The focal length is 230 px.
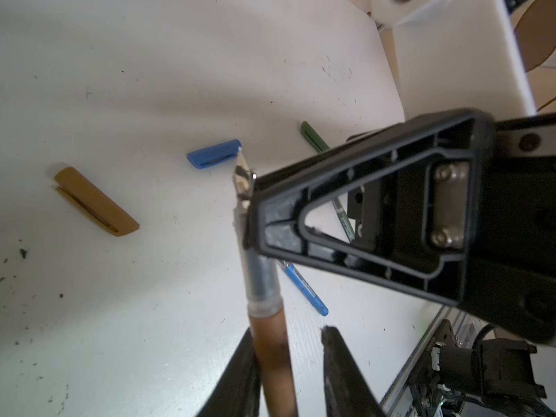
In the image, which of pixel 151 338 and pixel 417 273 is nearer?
pixel 417 273

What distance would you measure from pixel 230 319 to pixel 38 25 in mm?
266

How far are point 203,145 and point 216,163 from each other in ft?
0.071

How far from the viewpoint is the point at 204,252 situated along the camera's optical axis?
220 mm

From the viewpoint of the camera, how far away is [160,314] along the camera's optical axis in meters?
0.190

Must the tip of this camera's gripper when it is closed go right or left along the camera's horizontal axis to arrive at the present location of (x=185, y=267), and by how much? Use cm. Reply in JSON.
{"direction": "left", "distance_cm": 8.5}

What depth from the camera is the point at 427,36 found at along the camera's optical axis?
0.093 metres

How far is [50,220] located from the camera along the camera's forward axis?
0.168 m

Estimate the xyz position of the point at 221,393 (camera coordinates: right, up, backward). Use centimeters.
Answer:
(-1.5, -4.6, -6.4)

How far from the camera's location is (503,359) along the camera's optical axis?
0.316 metres

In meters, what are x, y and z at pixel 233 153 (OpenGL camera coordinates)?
(-0.047, 0.055, -0.254)

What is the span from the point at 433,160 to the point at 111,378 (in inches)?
8.87

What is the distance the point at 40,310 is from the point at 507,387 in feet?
1.683

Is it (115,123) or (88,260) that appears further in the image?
(115,123)

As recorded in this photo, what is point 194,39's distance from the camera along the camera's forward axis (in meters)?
0.268

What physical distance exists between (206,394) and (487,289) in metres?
0.211

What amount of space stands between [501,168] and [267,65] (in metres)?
0.320

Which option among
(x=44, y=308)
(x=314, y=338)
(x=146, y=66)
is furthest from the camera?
(x=314, y=338)

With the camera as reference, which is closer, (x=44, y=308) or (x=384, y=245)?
(x=384, y=245)

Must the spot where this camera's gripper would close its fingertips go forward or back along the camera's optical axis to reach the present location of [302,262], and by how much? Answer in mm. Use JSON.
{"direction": "back", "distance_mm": 27}

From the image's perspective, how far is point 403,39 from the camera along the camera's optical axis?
0.330 ft

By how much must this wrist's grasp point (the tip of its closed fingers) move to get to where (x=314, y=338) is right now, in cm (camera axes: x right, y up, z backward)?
(3.8, -9.1, -17.4)

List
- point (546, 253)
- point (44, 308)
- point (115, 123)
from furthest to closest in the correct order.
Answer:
point (115, 123) > point (44, 308) > point (546, 253)

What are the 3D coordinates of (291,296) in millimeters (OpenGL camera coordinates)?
(16, -94, -264)

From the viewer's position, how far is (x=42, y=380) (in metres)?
0.150

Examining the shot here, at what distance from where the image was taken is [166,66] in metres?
0.241

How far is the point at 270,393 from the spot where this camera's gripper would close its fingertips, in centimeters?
2.0
